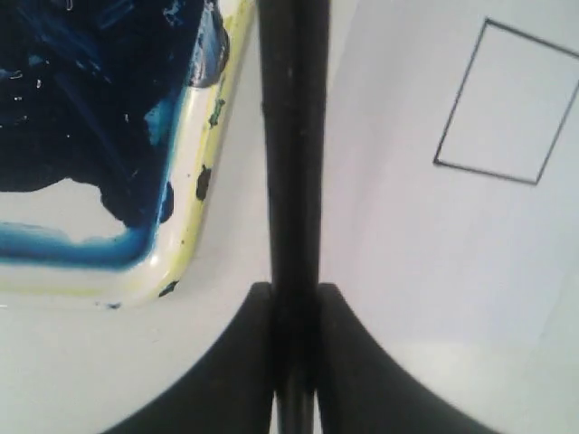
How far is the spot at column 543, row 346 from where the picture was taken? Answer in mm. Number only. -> 344
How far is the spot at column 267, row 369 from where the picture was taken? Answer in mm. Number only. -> 90
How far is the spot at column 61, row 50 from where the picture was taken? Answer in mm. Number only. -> 174
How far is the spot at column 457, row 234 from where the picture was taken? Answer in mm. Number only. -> 281
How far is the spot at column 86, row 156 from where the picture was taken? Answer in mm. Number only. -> 189
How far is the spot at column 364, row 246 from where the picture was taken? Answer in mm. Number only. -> 259
